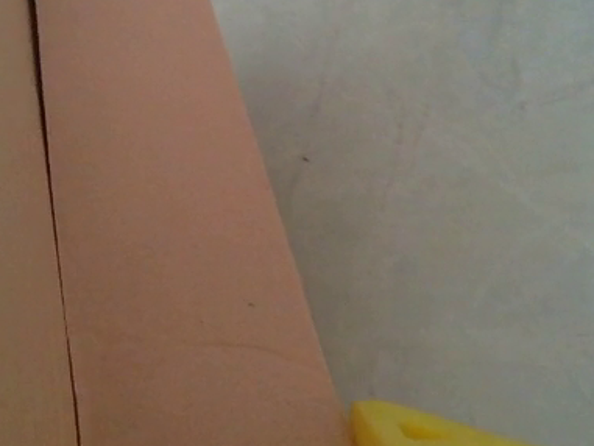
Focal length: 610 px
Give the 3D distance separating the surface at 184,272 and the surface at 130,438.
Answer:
25 mm
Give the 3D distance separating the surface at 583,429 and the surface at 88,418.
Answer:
99 mm
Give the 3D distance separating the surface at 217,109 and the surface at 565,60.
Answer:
83 mm
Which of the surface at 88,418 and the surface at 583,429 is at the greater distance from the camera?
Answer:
The surface at 583,429
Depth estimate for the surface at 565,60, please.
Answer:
144 mm
